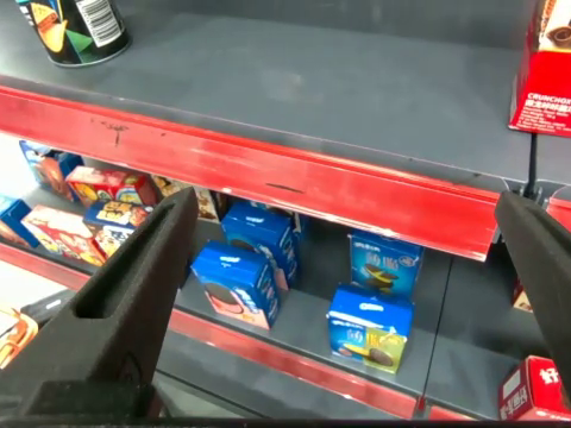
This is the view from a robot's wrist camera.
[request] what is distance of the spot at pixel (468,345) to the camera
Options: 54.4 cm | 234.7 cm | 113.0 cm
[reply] 54.4 cm
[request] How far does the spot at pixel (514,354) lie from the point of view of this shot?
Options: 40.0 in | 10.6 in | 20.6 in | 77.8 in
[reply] 20.6 in
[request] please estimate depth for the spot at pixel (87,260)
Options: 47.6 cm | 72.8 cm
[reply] 72.8 cm
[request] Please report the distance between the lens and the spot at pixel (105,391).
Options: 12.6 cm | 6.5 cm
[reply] 6.5 cm
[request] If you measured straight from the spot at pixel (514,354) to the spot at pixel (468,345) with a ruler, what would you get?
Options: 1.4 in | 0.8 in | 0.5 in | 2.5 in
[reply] 2.5 in
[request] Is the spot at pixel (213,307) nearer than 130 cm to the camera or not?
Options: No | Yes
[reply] Yes
